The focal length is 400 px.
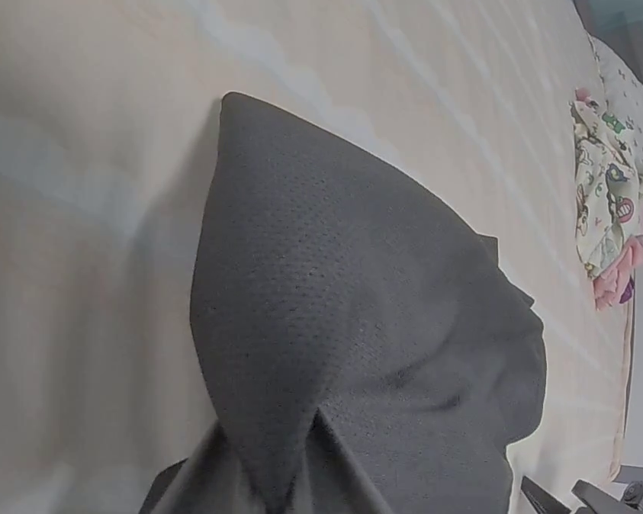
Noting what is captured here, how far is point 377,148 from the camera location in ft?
0.598

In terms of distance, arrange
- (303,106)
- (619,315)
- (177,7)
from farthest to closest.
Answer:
(619,315) → (303,106) → (177,7)

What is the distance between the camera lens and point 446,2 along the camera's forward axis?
0.844 feet

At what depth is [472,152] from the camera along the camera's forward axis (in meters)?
0.263

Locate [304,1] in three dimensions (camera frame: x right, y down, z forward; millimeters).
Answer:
(-5, -109, 149)

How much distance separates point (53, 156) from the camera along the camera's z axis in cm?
8.3

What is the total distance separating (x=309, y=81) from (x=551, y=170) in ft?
1.362

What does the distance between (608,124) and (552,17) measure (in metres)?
0.247

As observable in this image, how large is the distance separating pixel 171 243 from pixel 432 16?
0.779ft

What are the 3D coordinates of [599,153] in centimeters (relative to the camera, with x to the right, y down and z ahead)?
(46.6, -15.5, 57.8)

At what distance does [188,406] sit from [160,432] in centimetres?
1.1

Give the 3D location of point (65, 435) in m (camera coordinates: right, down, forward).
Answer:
(-0.063, 0.048, 0.086)

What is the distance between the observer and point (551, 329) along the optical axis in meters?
0.415

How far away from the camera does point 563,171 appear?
1.638ft

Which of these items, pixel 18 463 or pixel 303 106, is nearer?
pixel 18 463

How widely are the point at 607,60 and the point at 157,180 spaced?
1.640m

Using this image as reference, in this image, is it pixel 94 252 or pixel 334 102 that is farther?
pixel 334 102

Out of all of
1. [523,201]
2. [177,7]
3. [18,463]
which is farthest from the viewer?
[523,201]

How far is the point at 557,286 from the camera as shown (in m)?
0.440

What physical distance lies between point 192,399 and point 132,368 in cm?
2.2

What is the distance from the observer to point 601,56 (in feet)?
3.819

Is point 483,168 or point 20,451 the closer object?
point 20,451

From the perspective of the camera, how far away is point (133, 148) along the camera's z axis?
0.099 meters
